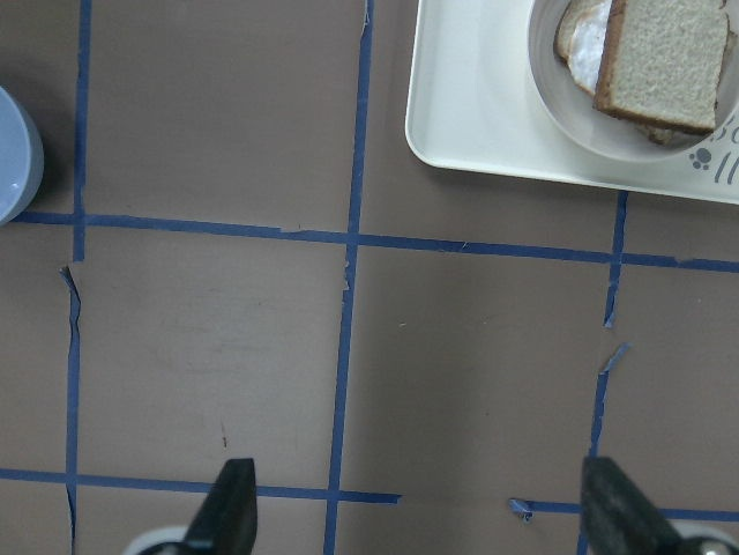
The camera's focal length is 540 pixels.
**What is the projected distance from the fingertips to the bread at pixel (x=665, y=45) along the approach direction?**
Around 30.1 cm forward.

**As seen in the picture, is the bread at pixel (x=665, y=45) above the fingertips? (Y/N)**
Y.

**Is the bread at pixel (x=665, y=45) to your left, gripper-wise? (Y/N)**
N.

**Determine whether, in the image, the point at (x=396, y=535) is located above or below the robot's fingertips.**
The point at (x=396, y=535) appears below the robot's fingertips in the image.

